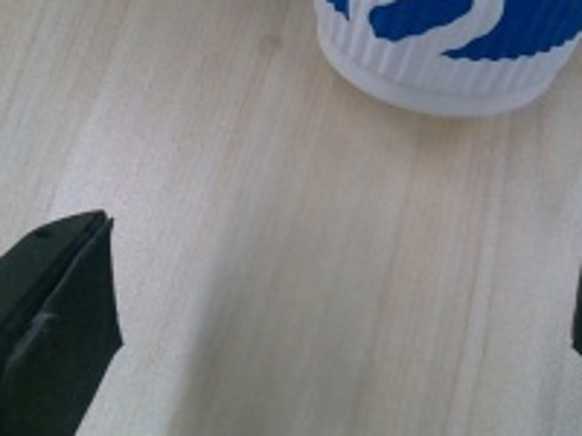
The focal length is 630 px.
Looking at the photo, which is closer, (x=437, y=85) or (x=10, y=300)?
(x=10, y=300)

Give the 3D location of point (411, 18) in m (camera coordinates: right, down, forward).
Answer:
(0.024, -0.039, 0.123)

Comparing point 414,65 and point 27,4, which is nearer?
point 414,65

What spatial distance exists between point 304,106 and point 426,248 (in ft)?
0.15

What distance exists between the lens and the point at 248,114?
159 millimetres

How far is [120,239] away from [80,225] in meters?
0.06

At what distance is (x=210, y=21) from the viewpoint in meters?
0.16

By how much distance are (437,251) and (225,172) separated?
0.06m

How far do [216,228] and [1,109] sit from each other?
0.06 meters

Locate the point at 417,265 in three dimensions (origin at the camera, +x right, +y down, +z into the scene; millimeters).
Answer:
(30, 12, 153)

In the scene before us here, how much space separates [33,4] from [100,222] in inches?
3.81

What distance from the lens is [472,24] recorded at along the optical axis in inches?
4.78

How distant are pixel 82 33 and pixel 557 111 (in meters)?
0.12

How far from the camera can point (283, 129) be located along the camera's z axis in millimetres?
159

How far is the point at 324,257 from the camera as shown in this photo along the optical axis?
0.15 metres

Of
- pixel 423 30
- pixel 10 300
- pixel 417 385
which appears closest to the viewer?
pixel 10 300

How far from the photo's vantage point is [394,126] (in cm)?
16.0

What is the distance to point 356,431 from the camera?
0.14m

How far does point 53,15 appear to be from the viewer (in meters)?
0.16

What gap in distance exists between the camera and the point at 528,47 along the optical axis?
0.12 meters

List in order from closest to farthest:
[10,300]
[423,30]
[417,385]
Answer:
[10,300] < [423,30] < [417,385]

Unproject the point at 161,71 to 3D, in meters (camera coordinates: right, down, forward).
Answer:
(-0.033, -0.038, 0.161)

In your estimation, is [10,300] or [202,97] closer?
[10,300]
